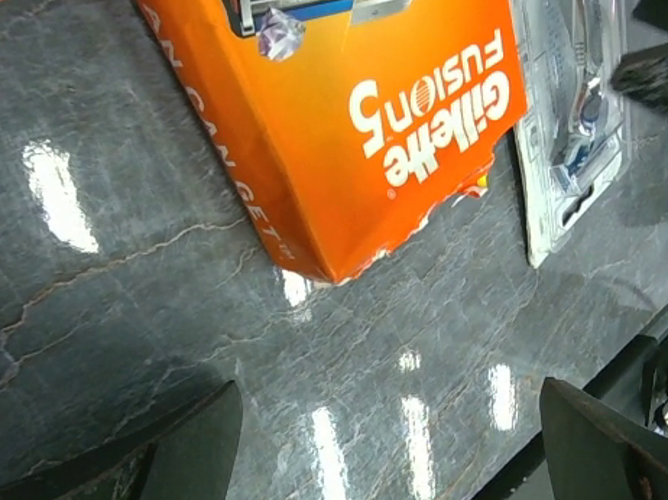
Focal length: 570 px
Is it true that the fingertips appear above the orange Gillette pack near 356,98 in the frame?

No.

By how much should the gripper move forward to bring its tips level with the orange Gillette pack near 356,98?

48 millimetres.

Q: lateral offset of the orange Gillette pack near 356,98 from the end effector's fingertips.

Left by 8 millimetres.

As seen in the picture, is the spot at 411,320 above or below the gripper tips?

Above.

